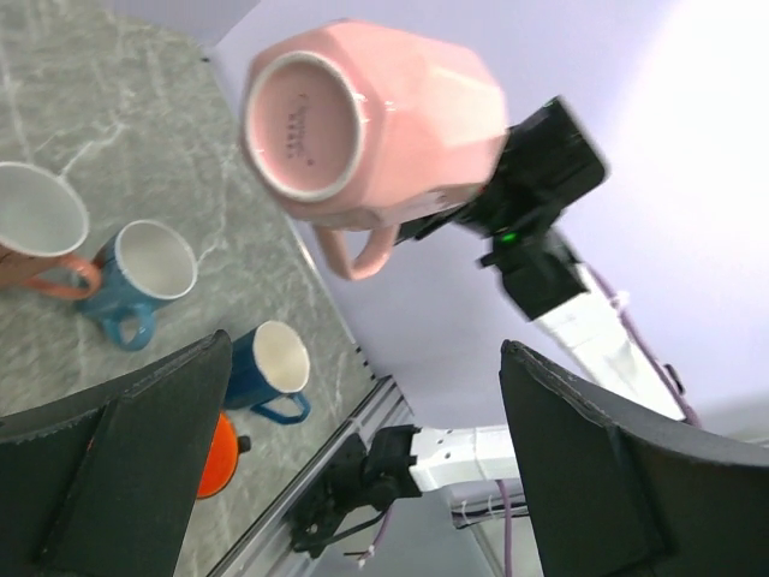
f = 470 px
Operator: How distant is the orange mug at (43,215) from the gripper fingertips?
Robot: Approx. 38.0 centimetres
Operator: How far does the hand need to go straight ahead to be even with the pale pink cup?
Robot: Approx. 5.1 centimetres
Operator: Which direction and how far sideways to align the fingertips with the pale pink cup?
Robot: Right 0.3 centimetres
